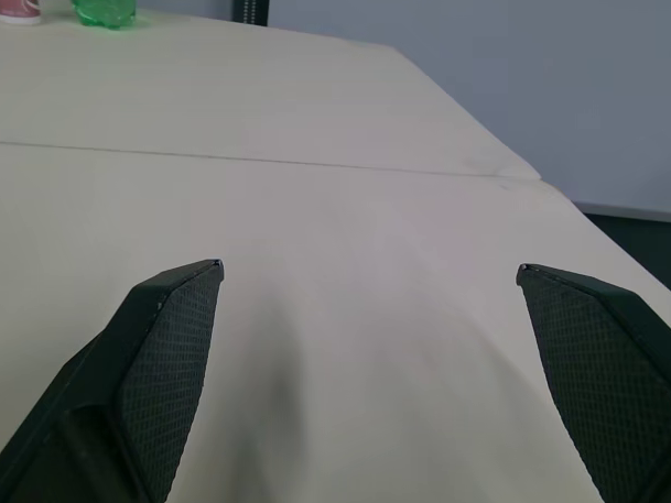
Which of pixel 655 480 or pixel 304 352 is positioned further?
pixel 304 352

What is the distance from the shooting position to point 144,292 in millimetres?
73

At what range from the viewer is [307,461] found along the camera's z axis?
12.3cm

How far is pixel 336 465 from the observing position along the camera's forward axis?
0.406 ft

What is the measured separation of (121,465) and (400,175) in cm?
27.2

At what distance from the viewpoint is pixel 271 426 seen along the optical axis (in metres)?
0.130

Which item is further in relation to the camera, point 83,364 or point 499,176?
point 499,176

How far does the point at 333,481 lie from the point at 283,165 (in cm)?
20.8

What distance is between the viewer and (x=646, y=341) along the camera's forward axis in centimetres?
6.5

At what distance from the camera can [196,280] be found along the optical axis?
0.085 meters

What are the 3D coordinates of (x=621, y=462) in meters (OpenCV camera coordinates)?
(0.044, 0.033, 0.067)

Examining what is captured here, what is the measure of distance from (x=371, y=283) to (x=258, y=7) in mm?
821

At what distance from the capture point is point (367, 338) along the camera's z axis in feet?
0.550

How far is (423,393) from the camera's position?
150mm

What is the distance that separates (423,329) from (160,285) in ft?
0.407

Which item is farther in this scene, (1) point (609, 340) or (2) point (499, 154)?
(2) point (499, 154)

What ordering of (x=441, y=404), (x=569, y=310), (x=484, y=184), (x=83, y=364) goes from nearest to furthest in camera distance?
(x=83, y=364)
(x=569, y=310)
(x=441, y=404)
(x=484, y=184)

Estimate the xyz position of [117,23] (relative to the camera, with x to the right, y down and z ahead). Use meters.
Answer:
(-0.235, -0.246, 0.461)

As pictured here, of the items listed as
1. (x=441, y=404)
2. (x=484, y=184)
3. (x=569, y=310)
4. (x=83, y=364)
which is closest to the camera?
(x=83, y=364)

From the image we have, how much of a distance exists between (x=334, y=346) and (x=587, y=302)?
100 millimetres

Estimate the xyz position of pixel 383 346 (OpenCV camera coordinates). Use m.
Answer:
(0.018, 0.036, 0.166)

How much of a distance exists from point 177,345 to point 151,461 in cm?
1.9

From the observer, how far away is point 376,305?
0.604 ft
